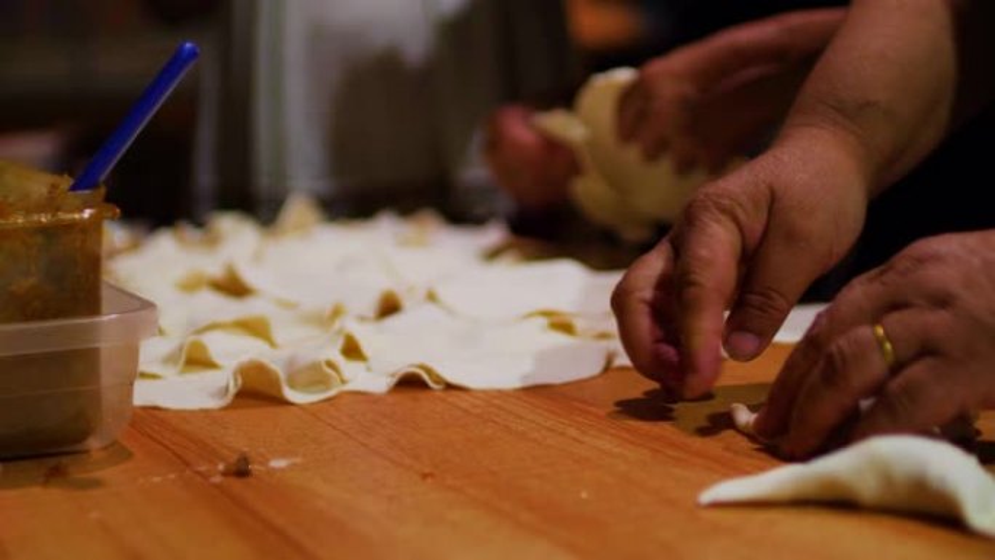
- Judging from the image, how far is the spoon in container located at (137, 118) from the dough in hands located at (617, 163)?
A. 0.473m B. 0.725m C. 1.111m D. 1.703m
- B
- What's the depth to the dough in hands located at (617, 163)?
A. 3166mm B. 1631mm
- B
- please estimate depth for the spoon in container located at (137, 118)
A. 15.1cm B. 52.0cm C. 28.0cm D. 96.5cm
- D
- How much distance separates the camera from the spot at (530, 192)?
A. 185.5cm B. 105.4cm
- A
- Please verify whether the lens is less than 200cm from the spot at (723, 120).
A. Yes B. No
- A
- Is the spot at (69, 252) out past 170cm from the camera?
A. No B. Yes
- A
